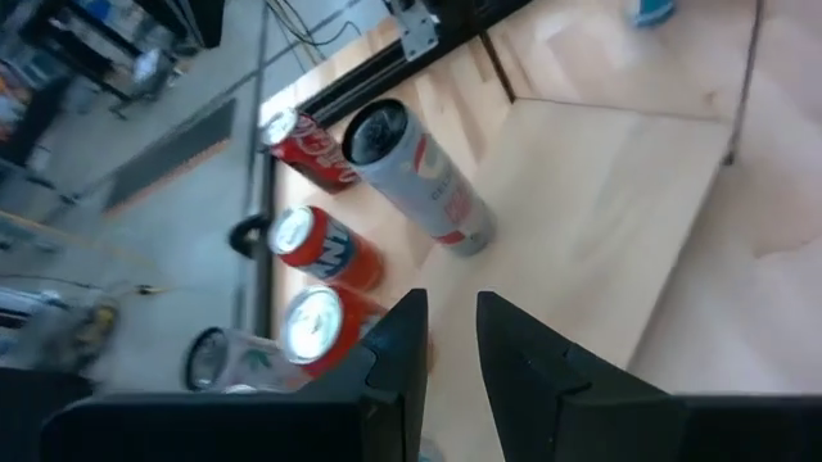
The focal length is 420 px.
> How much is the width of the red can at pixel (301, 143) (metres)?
Close to 0.059 m.
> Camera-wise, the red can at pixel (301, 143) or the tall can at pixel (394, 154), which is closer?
The tall can is the nearer one.
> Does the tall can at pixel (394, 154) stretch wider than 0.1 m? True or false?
False
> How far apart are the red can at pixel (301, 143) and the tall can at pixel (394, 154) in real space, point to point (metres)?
My estimate is 0.266 m.
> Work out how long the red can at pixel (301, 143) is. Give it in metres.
close to 0.132 m
